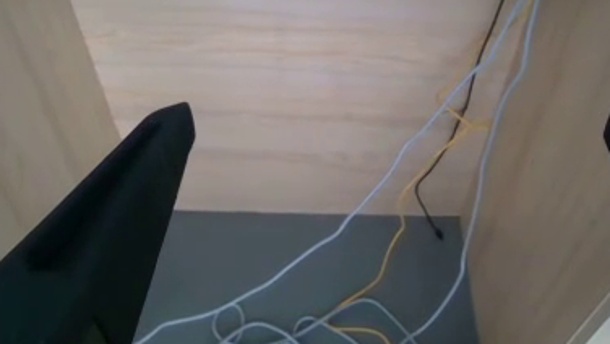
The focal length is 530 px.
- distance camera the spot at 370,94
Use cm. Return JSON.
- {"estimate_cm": 104.2}
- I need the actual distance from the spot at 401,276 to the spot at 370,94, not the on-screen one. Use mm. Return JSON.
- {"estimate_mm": 435}
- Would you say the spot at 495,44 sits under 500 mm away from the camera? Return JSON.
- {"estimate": false}
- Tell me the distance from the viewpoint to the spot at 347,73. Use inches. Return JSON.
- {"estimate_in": 39.7}
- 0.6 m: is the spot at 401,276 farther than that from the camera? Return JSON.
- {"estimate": true}
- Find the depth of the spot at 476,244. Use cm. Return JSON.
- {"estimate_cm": 116.7}
